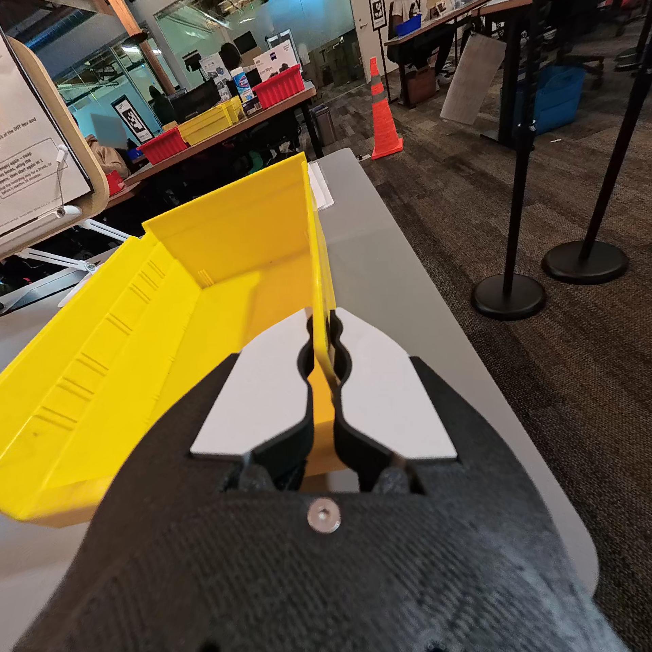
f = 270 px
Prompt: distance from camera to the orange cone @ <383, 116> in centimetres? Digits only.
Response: 247.1

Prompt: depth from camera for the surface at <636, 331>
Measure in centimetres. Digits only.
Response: 84.0

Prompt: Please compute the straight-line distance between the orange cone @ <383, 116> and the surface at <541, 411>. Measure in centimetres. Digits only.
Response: 272.0

